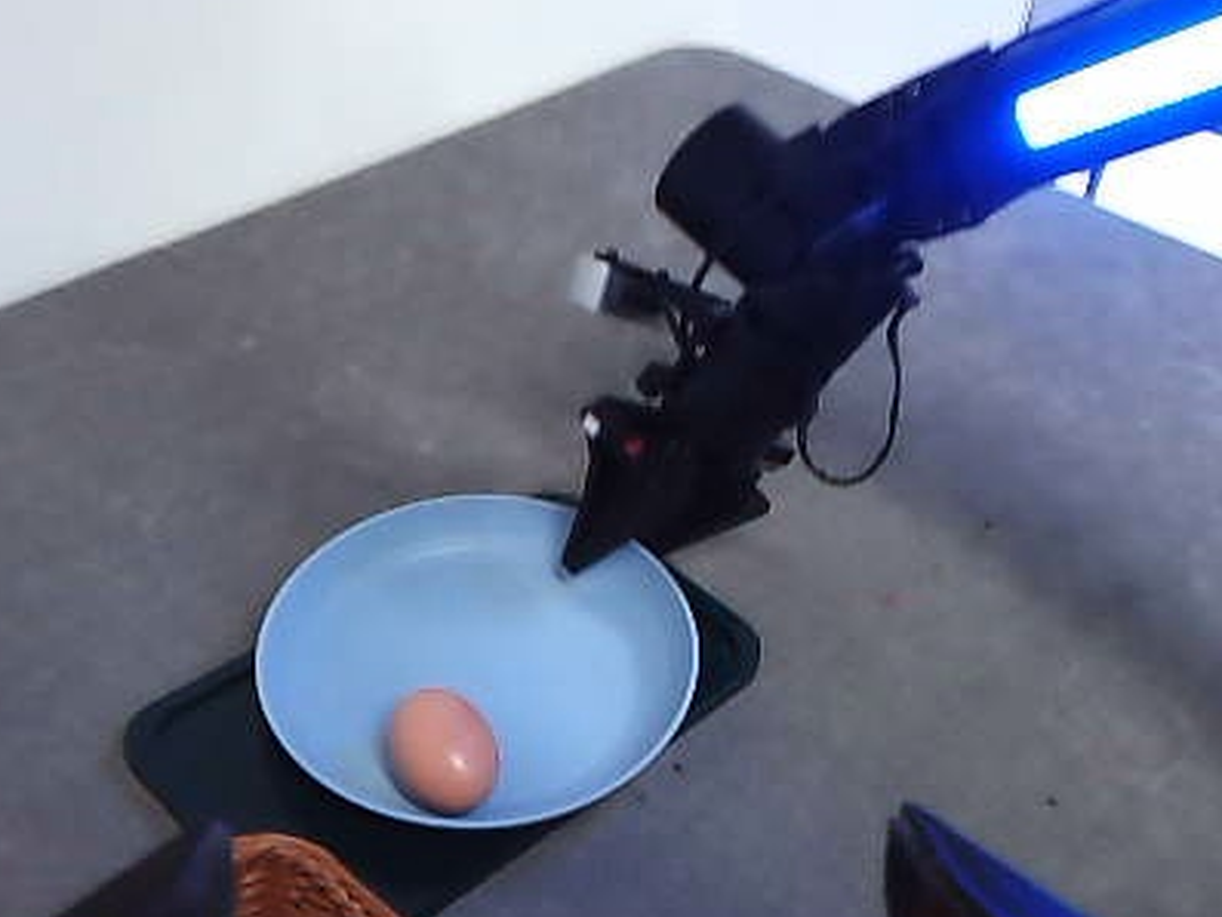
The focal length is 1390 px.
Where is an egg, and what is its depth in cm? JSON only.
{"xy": [441, 743], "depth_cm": 59.2}
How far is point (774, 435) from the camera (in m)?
0.659
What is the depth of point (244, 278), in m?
0.925
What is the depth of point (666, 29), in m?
1.216
